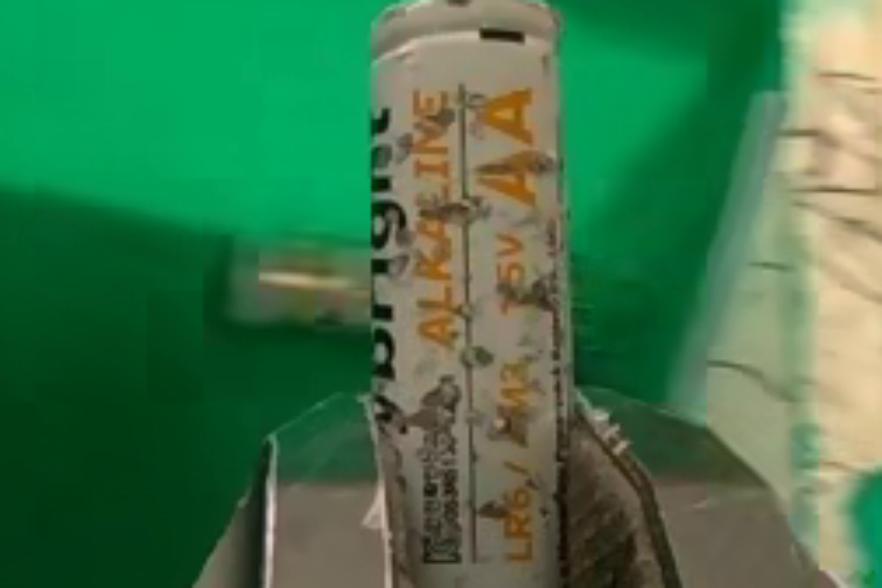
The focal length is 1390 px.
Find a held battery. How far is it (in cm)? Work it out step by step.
Pixel: (467, 330)
Edges: (374, 339), (567, 336)
Size in the image = sqrt((567 - 374)^2 + (339 - 336)^2) = 193 px
Physical size: about 1.3 cm
Depth = focal length * physical size / size in the image = 1390 * 1.3 / 193 = 9.4 cm
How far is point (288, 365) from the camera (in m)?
0.216
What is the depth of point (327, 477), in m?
0.079
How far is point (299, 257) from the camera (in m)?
0.219
